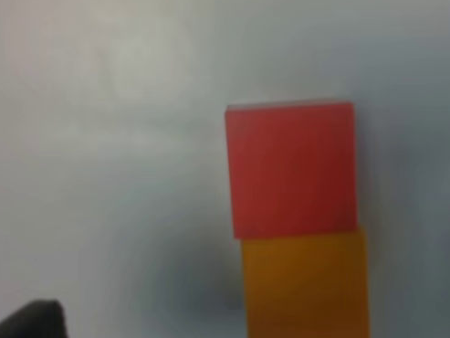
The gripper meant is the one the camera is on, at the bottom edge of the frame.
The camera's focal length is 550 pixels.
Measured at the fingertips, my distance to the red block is 65 mm.
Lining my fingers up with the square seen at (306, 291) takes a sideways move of 7 mm right.
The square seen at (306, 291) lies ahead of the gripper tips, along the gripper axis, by 48 mm.
